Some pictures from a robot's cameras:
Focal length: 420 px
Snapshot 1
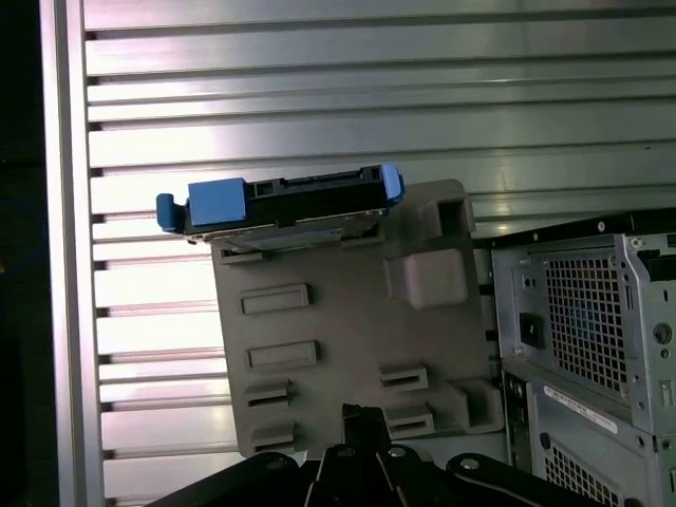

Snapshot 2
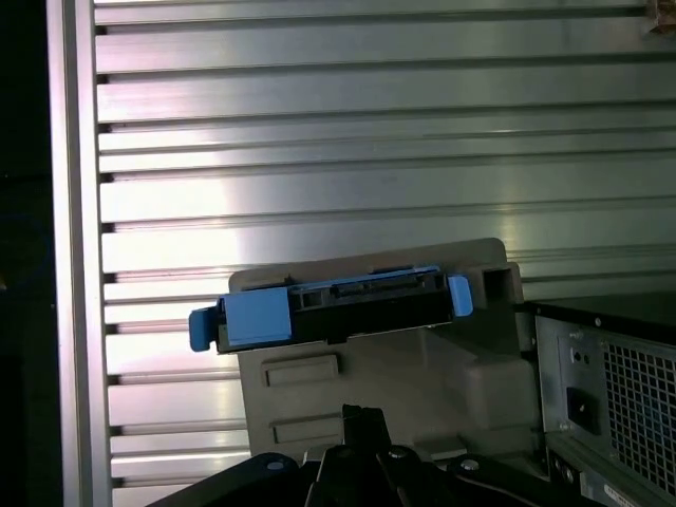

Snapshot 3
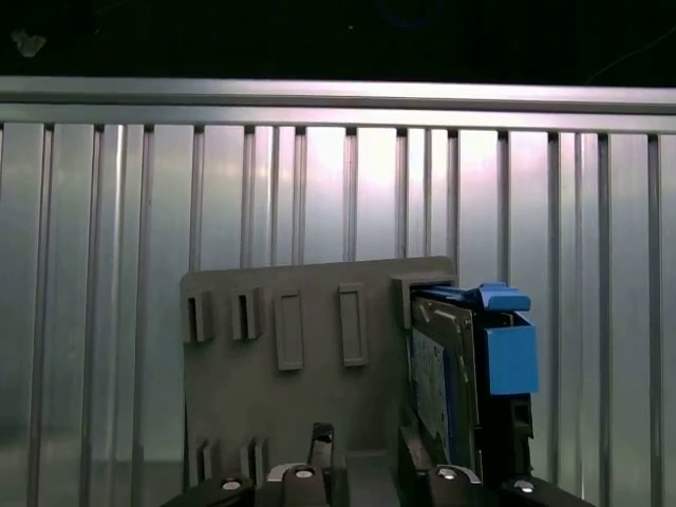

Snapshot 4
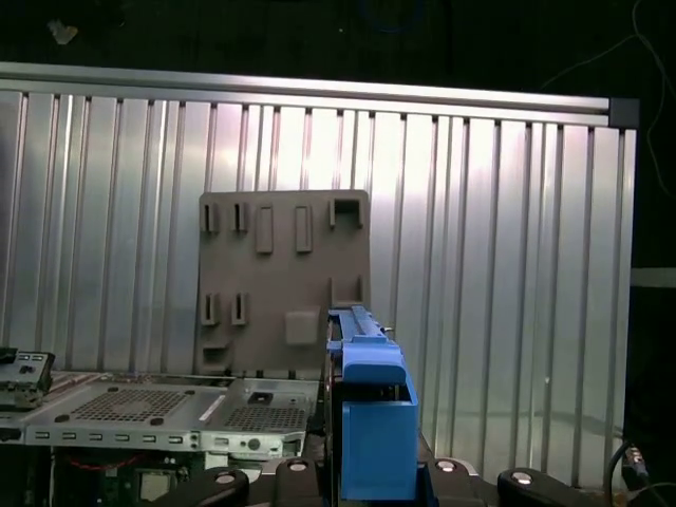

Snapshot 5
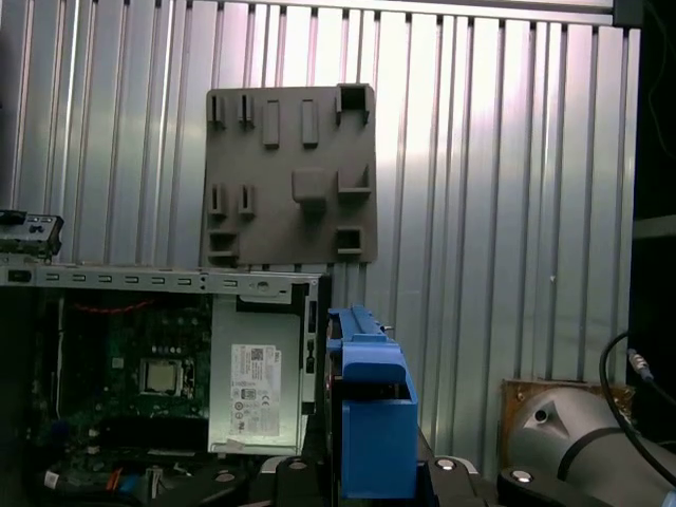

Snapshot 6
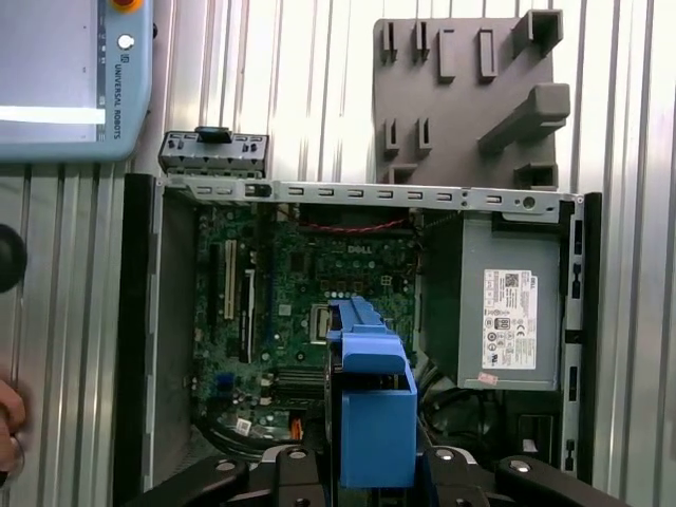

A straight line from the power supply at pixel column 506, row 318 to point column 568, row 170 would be 10.3 inches long.
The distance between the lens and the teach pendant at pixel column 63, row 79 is 17.7 inches.
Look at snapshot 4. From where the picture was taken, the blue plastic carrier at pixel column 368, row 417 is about 4.4 inches away.
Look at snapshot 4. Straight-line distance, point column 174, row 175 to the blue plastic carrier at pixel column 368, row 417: 18.9 inches.
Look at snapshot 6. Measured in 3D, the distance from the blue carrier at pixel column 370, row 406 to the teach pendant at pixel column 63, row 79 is 20.2 inches.
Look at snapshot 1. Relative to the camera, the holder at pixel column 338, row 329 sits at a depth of 13.7 inches.
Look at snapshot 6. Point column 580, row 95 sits 19.2 inches from the camera.
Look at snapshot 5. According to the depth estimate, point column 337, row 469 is 4.4 inches from the camera.
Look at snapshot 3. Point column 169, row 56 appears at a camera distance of 41.5 inches.
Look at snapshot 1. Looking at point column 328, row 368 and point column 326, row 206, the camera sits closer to point column 326, row 206.
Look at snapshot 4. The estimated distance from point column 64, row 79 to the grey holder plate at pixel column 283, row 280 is 14.7 inches.
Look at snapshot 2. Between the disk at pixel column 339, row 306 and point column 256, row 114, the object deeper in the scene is point column 256, row 114.
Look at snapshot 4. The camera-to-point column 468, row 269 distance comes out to 20.4 inches.
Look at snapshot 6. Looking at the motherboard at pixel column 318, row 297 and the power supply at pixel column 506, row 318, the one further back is the motherboard.
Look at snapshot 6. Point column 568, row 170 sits 19.1 inches from the camera.
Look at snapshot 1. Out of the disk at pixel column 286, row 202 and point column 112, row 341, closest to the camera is the disk at pixel column 286, row 202.
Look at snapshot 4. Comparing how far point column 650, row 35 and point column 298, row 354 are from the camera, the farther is point column 650, row 35.
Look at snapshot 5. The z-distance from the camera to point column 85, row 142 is 20.3 inches.
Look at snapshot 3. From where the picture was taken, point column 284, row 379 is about 12.3 inches away.
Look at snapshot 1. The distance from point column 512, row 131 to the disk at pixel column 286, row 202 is 10.1 inches.
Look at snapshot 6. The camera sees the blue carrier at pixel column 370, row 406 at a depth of 4.5 inches.
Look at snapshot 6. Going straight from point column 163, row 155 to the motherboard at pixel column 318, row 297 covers 8.4 inches.
